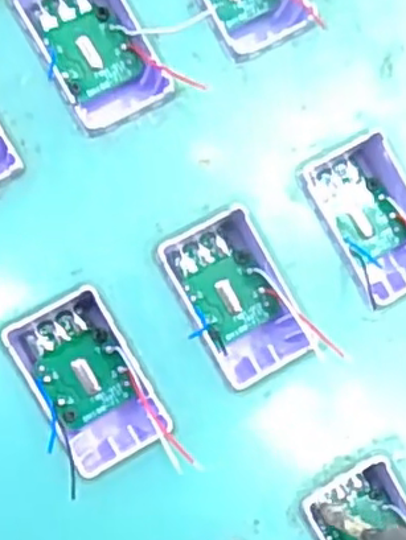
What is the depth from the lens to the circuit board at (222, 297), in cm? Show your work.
Edges: (196, 238), (250, 331)
Real span across the view ≈ 2.1 cm
Apparent span = sqrt((250 - 196)^2 + (331 - 238)^2) = 108 px
Focal length ≈ 750 px
Depth = focal length * real span / apparent span = 750 * 2.1 / 108 = 14.6 cm
